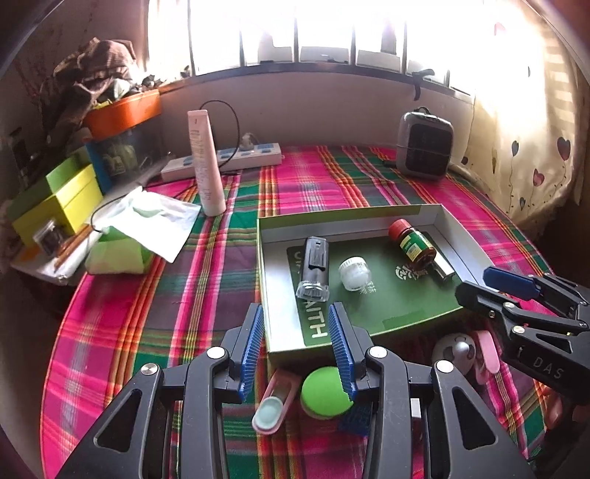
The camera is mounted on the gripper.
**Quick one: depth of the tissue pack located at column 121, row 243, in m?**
0.194 meters

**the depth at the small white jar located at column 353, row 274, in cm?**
18.9 centimeters

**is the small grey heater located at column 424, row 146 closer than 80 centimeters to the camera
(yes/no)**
Yes

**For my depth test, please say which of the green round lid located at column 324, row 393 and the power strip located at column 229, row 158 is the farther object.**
The power strip

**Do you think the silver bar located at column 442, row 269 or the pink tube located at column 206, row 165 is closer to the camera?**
The silver bar

